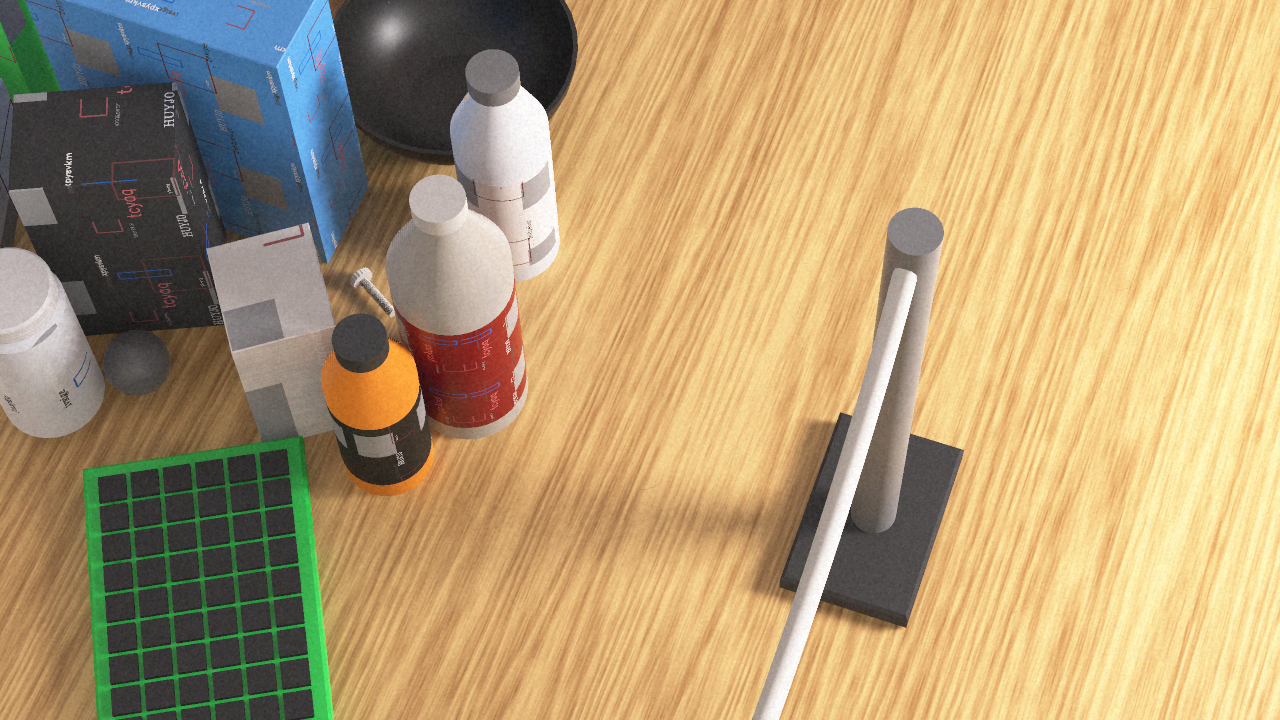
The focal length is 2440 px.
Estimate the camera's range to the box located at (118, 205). about 1.37 m
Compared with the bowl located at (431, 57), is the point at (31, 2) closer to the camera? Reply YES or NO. YES
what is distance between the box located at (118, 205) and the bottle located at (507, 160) about 0.22 m
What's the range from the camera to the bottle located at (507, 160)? about 1.39 m
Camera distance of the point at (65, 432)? about 1.45 m
